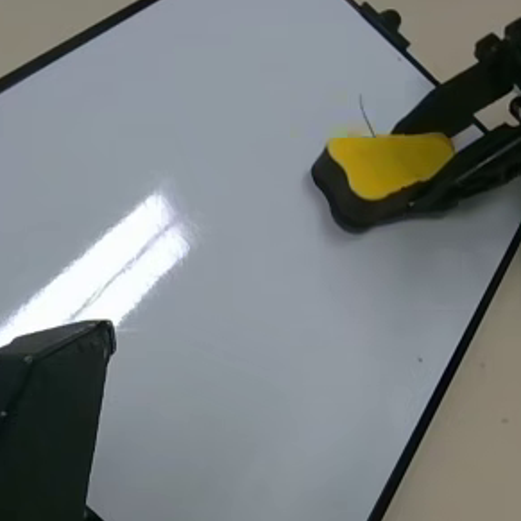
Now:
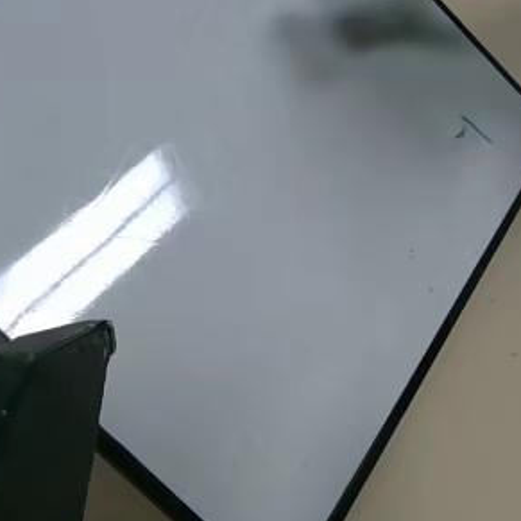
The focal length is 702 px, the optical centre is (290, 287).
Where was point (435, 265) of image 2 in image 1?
[430, 330]
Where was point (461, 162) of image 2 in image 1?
[452, 222]
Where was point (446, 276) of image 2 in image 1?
[441, 340]
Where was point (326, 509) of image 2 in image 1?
out of view
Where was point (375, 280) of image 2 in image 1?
[369, 349]
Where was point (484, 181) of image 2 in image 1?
[476, 240]
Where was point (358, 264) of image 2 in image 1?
[353, 334]
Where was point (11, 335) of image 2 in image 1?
hidden
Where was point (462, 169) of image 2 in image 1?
[454, 229]
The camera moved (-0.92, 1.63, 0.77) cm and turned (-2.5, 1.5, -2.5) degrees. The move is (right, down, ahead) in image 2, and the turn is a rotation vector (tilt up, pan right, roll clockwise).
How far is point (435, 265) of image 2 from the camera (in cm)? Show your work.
In image 1: (430, 330)
Lens distortion: small
Without the rotation = (430, 330) rotated by (2.5, -1.5, 2.5) degrees = (409, 305)
Shift in y = 305 - 265 = 40 px
Pixels from centre = 305 - 287 = 18 px
Depth = (focal length * move down - pixels from centre * move ahead) / shift = (702 * 1.63 - 18 * 0.77) / 40 = (1144.26 - 13.86) / 40 = 1130.4 / 40 = 28.3 cm
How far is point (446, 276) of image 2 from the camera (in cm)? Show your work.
In image 1: (441, 340)
Lens distortion: small
Without the rotation = (441, 340) rotated by (2.5, -1.5, 2.5) degrees = (420, 315)
Shift in y = 315 - 276 = 39 px
Pixels from centre = 315 - 287 = 28 px
Depth = (focal length * move down - pixels from centre * move ahead) / shift = (702 * 1.63 - 28 * 0.77) / 39 = (1144.26 - 21.56) / 39 = 1122.7 / 39 = 28.8 cm
